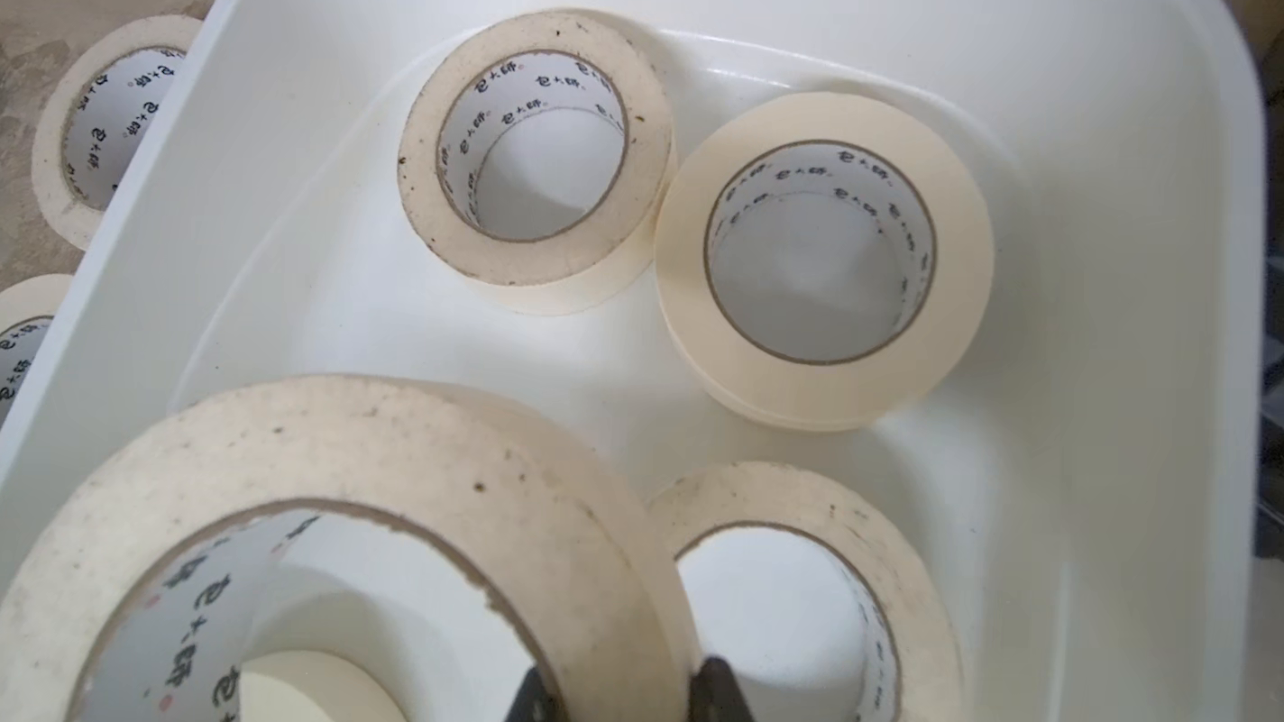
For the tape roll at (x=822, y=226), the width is 4.6 in.
